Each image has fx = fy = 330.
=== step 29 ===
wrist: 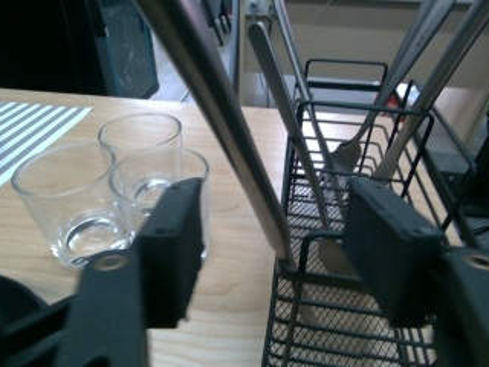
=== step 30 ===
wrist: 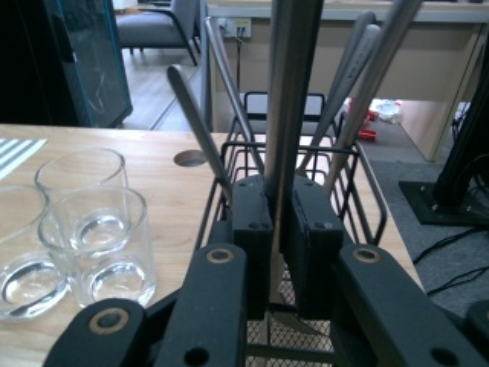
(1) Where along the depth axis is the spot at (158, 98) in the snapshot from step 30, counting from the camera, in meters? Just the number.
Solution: 2.53
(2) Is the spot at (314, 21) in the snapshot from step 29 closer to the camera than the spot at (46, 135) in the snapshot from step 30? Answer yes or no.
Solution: no
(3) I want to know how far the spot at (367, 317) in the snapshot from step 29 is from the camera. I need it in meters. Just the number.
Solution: 0.24
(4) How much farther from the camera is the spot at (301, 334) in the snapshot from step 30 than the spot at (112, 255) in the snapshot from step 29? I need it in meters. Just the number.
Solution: 0.17
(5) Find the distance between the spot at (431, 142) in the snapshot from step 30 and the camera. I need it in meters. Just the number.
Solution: 1.74
